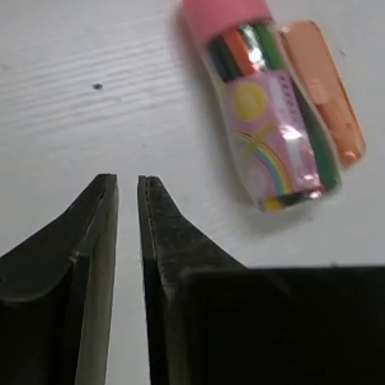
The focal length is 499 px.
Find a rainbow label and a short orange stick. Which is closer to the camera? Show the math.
Rainbow label: at (263, 104), depth ≈ 23.8 cm
Short orange stick: at (327, 90), depth ≈ 27.6 cm
Comparison: 23.8 < 27.6
Answer: rainbow label
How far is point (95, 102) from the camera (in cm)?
27.2
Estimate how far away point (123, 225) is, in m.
0.262
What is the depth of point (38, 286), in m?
0.069
